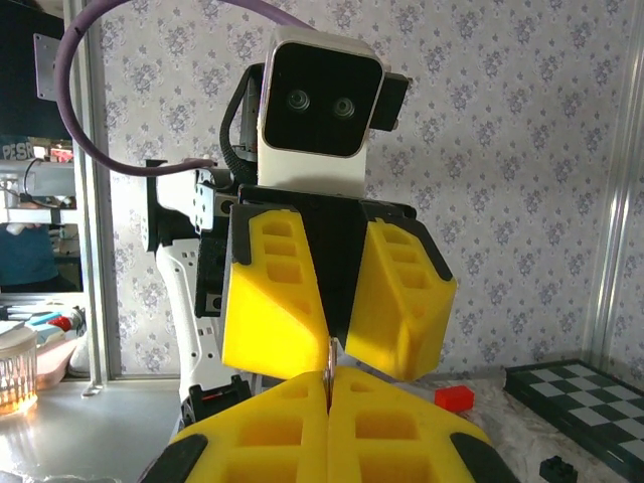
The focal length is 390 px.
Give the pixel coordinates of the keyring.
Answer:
(330,360)

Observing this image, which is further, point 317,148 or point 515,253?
point 515,253

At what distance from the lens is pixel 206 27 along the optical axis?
67.3cm

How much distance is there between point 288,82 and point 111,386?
75.3 cm

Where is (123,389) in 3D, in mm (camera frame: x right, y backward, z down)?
(-360, -702, 266)

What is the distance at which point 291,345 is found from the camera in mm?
104

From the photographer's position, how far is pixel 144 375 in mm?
753

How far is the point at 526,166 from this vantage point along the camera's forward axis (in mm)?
784

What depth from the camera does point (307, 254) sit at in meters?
0.128

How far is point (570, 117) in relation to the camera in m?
0.778

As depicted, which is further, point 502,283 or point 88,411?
point 502,283

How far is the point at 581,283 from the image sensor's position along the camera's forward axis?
2.762ft

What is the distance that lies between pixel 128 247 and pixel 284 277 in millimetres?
695

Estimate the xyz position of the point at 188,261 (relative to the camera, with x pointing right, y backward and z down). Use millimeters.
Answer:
(-170, -494, 24)

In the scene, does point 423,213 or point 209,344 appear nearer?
point 209,344

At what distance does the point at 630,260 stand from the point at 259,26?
856mm

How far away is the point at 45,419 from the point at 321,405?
29.03 inches

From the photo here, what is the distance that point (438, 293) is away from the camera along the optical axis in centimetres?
12.9
